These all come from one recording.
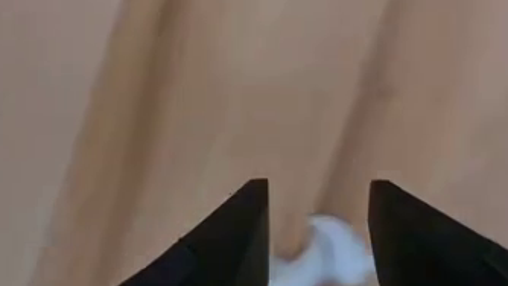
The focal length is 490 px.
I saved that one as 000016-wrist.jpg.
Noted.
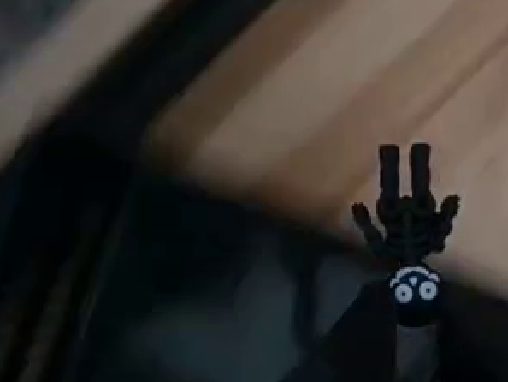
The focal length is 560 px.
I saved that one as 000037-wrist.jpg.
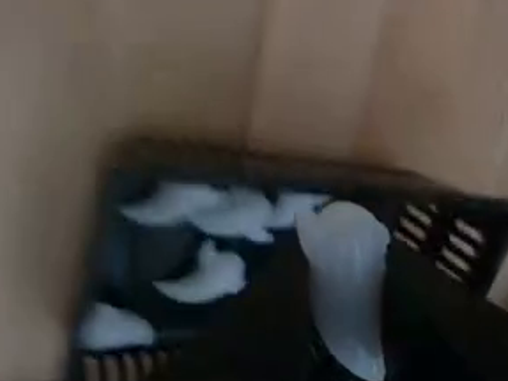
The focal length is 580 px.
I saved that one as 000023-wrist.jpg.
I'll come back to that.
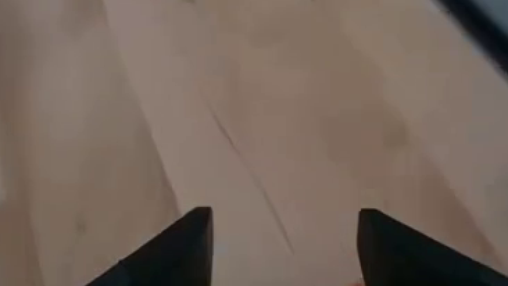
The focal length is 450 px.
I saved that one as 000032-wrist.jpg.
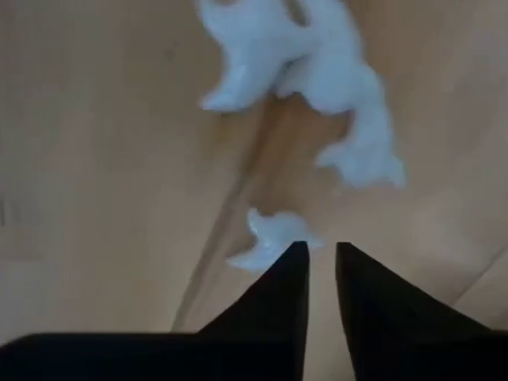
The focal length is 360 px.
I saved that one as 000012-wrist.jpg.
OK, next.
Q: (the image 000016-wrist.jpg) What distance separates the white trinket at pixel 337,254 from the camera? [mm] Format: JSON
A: {"value_mm": 196}
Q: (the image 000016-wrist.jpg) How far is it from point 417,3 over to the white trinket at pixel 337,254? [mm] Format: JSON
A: {"value_mm": 104}
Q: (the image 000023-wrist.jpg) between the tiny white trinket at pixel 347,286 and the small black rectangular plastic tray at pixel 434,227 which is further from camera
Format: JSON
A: {"value": "small black rectangular plastic tray"}
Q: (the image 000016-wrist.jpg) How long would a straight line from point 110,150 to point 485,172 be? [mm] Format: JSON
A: {"value_mm": 154}
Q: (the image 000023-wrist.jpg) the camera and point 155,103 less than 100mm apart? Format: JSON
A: {"value": false}
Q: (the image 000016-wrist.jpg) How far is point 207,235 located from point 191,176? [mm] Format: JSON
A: {"value_mm": 109}
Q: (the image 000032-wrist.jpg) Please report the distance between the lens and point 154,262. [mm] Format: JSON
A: {"value_mm": 75}
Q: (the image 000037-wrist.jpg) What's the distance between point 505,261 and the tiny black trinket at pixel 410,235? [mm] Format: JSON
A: {"value_mm": 116}
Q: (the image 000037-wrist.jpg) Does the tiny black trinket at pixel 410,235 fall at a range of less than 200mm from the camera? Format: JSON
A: {"value": true}
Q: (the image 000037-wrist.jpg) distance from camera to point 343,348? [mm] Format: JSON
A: {"value_mm": 73}
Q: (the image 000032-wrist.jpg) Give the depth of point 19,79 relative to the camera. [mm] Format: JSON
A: {"value_mm": 180}
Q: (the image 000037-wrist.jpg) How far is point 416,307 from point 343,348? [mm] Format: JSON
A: {"value_mm": 29}
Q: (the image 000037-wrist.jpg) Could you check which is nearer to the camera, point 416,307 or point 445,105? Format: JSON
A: {"value": "point 416,307"}
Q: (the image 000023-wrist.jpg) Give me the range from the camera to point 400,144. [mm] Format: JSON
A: {"value_mm": 239}
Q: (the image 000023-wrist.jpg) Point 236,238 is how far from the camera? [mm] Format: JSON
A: {"value_mm": 221}
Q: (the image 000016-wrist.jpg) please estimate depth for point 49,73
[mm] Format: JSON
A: {"value_mm": 172}
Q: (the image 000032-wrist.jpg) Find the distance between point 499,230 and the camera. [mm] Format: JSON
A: {"value_mm": 154}
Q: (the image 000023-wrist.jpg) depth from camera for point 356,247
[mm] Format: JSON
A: {"value_mm": 103}
